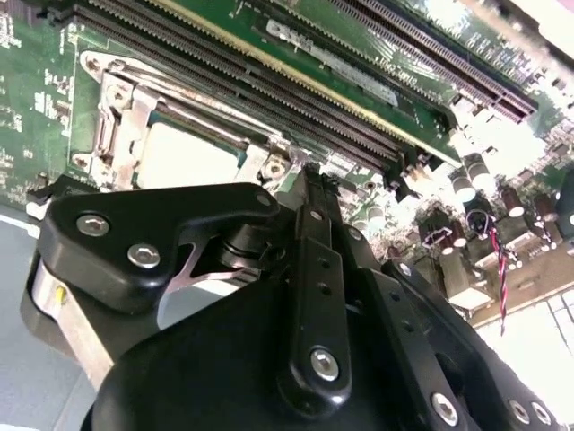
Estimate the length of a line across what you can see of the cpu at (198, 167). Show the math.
True size ≈ 4.1 cm
Opposite edges: (143, 152), (233, 178)
Size in pixels = √((233 − 143)² + (178 − 152)²) = 94 px
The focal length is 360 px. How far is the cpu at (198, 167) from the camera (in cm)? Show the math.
Distance = focal length × true size / size in pixels = 360 × 4.1 / 94 = 15.7 cm
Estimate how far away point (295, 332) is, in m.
0.067
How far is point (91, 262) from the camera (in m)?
0.067
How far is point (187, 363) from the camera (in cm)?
5.9
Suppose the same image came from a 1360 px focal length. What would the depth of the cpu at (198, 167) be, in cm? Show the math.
Distance = focal length × true size / size in pixels = 1360 × 4.1 / 94 = 59.3 cm
